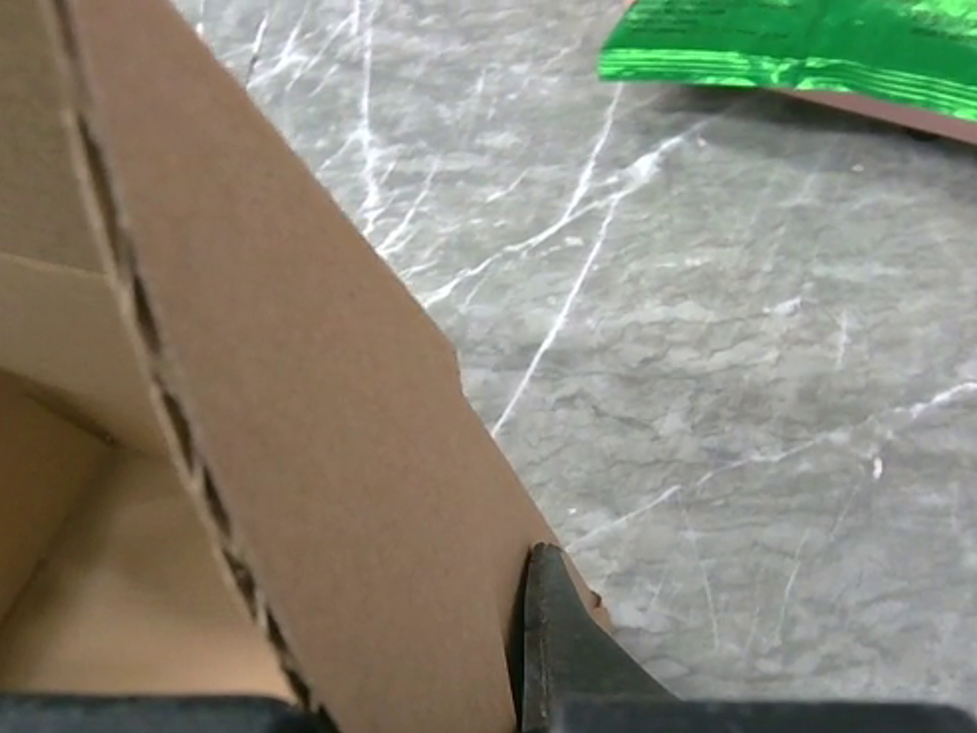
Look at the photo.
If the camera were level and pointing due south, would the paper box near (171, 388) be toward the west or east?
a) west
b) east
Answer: b)
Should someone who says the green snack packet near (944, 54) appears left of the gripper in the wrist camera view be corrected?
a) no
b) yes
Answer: b)
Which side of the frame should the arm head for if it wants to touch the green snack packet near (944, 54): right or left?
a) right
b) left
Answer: a)
